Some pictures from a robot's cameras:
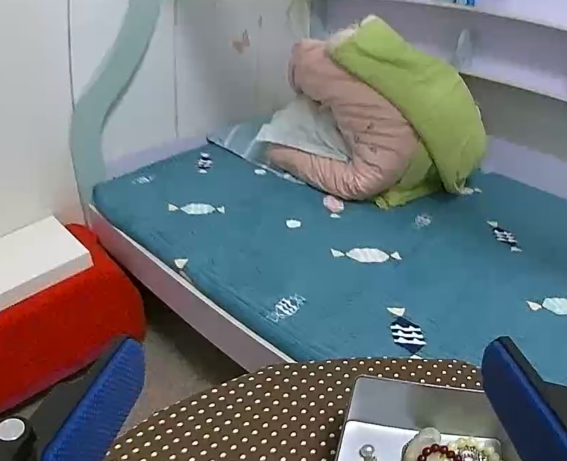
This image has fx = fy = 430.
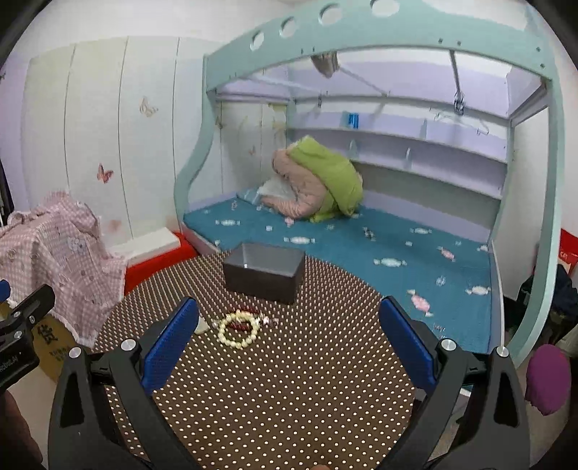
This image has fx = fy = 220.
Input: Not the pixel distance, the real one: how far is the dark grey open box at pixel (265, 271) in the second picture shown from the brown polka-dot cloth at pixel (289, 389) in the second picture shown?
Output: Roughly 8.1 in in a straight line.
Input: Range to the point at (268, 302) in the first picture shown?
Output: I'd say 36.3 in.
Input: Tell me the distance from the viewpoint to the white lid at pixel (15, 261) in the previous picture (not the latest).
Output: Roughly 41.6 in.
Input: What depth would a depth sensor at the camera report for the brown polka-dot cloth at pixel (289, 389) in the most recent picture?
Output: 9.8 in.
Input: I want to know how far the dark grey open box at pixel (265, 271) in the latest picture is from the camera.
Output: About 15.3 in.
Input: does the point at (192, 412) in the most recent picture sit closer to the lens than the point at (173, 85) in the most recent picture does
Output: Yes.
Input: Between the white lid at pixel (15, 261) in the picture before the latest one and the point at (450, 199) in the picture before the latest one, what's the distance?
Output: Somewhere around 53.4 in.
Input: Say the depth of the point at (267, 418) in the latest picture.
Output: The camera is 8.2 in from the point at (267, 418) in the latest picture.
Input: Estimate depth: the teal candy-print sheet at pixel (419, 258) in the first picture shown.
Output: It's about 41.7 in away.
